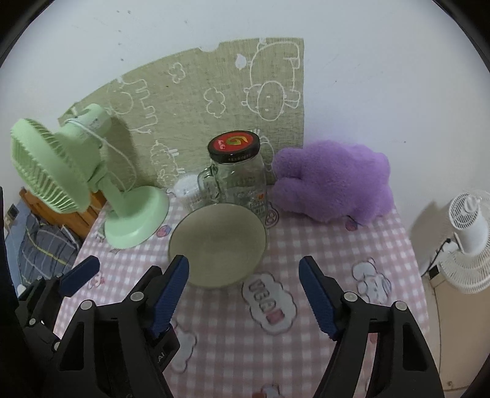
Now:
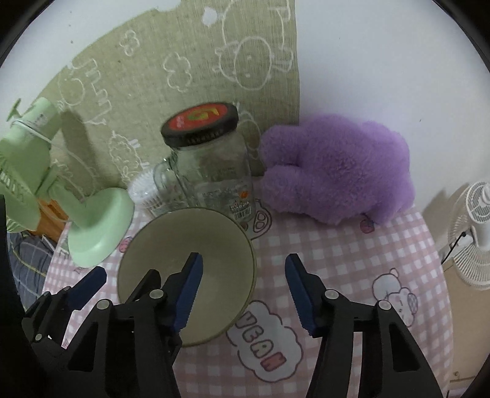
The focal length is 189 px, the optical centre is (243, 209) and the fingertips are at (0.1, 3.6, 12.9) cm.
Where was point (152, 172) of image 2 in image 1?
[196, 176]
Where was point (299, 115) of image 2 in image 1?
[303, 140]
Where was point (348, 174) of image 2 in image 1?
[334, 185]
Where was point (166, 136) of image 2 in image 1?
[212, 153]
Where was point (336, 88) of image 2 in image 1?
[332, 120]
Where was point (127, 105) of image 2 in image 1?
[171, 122]
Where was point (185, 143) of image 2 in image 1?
[226, 160]
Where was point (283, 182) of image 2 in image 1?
[288, 189]
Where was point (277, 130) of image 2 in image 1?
[286, 152]
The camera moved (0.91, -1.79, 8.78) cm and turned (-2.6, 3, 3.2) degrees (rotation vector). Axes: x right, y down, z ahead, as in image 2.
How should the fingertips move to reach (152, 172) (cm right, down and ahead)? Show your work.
Same point in image 1: (196, 176)
Lens distortion: too large to triangulate
Depth: about 22.0 cm
Right of the camera: about -11.7 cm
Down from the camera: about -4.8 cm
Offset = (right, down, depth) - fingertips = (-11.7, -4.8, 22.0) - (0.1, 3.6, 12.9) = (-11.8, -8.4, 9.1) cm
Would the fingertips close on that exact spot? no
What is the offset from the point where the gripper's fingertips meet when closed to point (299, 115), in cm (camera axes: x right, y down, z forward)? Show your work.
Same point in image 1: (303, 140)
Lens distortion: too large to triangulate
Depth: about 22.1 cm
Right of the camera: about 7.4 cm
Down from the camera: about -12.5 cm
Offset = (right, down, depth) - fingertips = (7.4, -12.5, 22.1) - (0.1, 3.6, 12.9) = (7.3, -16.1, 9.2) cm
Would the fingertips close on that exact spot? no
